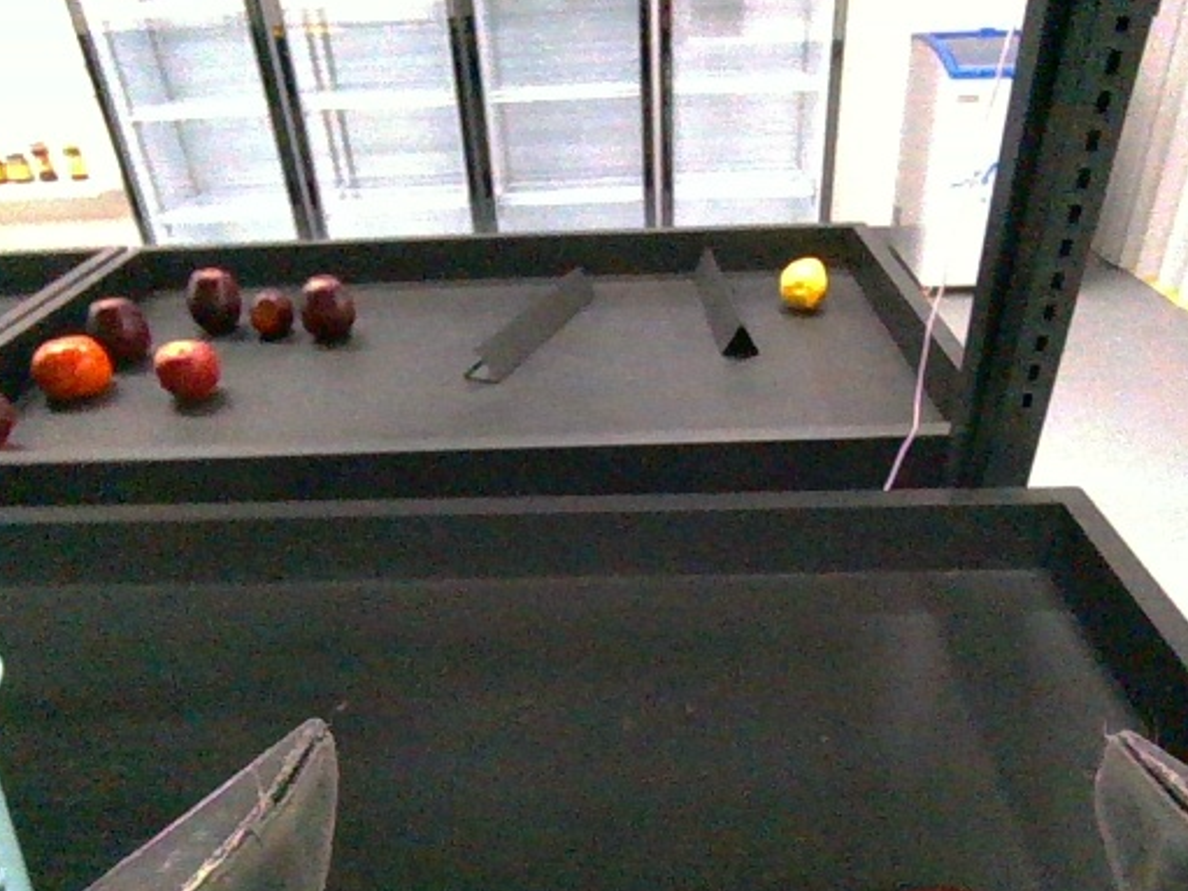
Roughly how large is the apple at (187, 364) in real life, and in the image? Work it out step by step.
Real size ≈ 7.4 cm
Opposite edges: (187, 340), (187, 401)
Size in the image = 401 − 340 = 61 px
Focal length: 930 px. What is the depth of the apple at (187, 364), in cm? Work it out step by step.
Distance = focal length × real size ÷ size in the image = 930 × 7.4 ÷ 61 = 112.8 cm
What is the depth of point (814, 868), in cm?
55.4
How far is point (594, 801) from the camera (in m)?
0.609
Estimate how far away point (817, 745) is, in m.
0.649
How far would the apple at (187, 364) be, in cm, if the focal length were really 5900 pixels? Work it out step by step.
Distance = focal length × real size ÷ size in the image = 5900 × 7.4 ÷ 61 = 715.7 cm
